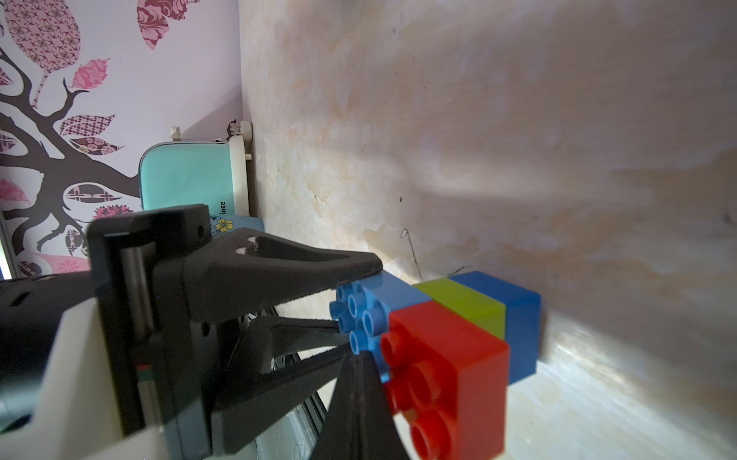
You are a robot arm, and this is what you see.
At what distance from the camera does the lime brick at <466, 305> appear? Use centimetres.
9.4 centimetres.
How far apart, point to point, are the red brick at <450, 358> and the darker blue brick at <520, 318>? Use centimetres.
4.9 centimetres.
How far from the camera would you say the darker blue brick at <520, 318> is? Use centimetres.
9.8 centimetres.
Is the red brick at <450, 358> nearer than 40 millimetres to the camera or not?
No.
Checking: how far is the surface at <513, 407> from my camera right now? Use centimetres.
11.7 centimetres.
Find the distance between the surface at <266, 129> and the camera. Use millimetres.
440 millimetres.
